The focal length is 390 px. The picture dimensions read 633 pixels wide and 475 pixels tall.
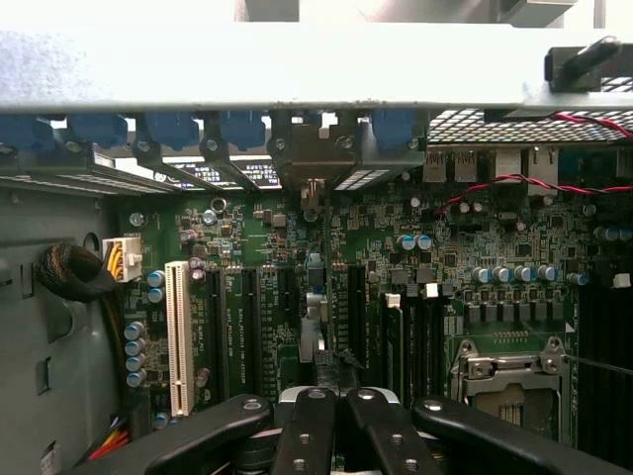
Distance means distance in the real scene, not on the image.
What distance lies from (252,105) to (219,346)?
7.05 inches

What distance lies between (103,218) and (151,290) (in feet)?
0.161

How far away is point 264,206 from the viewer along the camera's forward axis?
0.746ft

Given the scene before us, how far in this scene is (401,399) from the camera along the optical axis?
23.0 centimetres

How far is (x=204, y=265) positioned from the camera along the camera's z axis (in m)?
0.225

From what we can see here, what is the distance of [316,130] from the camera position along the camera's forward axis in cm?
11.4

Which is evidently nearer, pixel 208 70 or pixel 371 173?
pixel 208 70

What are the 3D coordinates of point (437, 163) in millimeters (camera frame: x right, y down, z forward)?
(68, -43, 215)

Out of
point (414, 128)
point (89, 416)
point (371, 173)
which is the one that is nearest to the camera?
point (414, 128)

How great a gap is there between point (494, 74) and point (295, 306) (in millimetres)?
174

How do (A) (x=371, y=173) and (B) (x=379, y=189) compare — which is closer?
(A) (x=371, y=173)

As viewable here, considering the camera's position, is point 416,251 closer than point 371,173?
No

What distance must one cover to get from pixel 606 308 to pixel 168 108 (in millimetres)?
273

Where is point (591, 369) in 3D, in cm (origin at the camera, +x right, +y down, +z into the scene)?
(17.2, 7.9, 24.0)

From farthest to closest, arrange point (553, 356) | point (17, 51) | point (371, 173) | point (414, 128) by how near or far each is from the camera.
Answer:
point (553, 356) → point (371, 173) → point (414, 128) → point (17, 51)

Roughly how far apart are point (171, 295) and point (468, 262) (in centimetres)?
17.3

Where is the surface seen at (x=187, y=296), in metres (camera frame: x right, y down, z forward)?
(-0.073, 0.031, 0.221)

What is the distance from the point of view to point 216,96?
3.02 inches

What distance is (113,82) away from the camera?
2.97 inches

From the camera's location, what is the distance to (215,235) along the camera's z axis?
22.7cm

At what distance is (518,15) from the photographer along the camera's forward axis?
220 mm

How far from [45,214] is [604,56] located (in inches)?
7.87

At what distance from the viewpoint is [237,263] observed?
22.8 cm
